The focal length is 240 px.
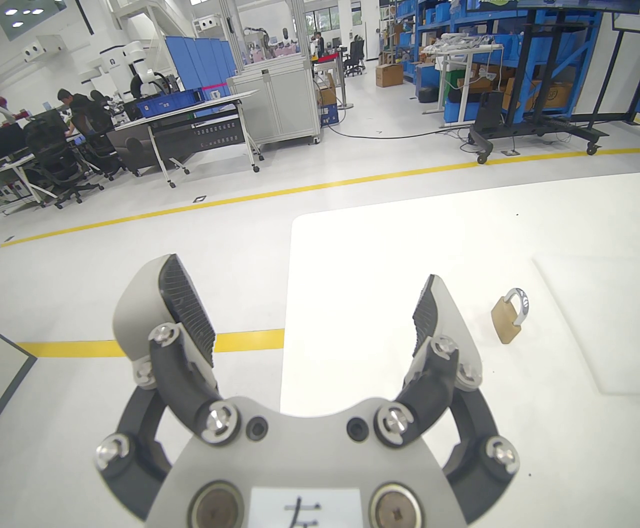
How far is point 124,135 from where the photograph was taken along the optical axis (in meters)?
2.925

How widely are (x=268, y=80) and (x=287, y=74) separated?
0.218m

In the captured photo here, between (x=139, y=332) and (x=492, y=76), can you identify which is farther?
(x=492, y=76)

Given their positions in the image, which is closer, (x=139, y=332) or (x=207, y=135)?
(x=139, y=332)

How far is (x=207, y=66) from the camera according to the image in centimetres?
308.4

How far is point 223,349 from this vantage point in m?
1.110

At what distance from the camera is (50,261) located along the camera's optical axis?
2091mm

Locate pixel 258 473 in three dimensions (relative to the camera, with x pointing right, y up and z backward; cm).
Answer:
(-1.2, -4.8, -5.2)

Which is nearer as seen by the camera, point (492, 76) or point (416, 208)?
point (416, 208)

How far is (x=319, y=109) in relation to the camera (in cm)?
341.3

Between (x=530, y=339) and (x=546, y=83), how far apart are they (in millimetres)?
2808

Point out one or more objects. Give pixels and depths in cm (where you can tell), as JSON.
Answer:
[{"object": "padlock", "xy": [509, 319], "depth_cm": 25.3}, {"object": "thin white sheet", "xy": [589, 325]}]

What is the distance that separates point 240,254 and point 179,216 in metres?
0.982

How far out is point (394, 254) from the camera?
15.43 inches

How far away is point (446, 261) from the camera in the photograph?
36.3 centimetres

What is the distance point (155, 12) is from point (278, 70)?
2.581 m

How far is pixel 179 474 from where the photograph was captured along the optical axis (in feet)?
0.170

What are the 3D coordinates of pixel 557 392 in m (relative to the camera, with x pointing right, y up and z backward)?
(0.251, -0.130, -0.221)
